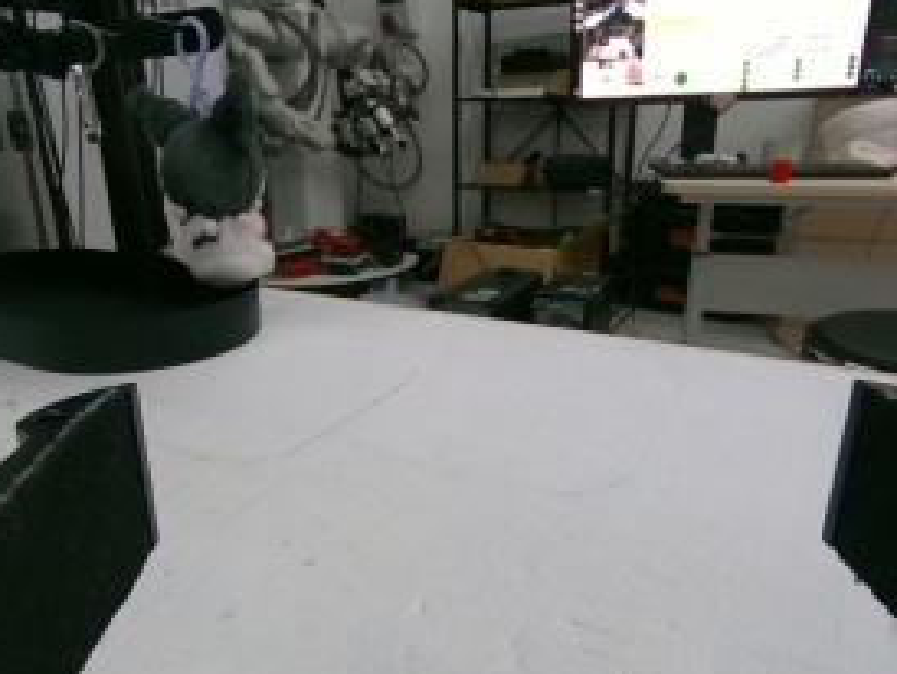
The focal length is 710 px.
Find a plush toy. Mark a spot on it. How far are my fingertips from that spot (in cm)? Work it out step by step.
Where the fingertips would meet: at (468, 423), depth ≈ 11.2 cm
Plush toy: at (211, 165), depth ≈ 44.3 cm
Forward = object depth − fingertip depth = 44.3 − 11.2 = 33.1 cm
Right of the fingertips ≈ -13.4 cm
Down from the fingertips ≈ -14.2 cm
Total distance = √(forward² + right² + down²) = √(33.1² + (-13.4)² + (-14.2)²) = 38.4 cm
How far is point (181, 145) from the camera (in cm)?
44.2
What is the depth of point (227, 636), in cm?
19.7
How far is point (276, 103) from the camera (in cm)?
265.5
